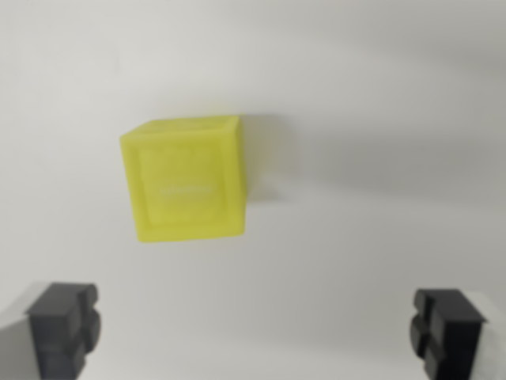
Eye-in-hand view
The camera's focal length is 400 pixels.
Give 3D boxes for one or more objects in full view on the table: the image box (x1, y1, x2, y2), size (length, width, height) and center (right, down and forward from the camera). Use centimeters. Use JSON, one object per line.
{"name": "yellow cube", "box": [120, 116, 246, 241], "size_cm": [5.7, 5.6, 5.0], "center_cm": [-3.3, -1.0, 22.0]}

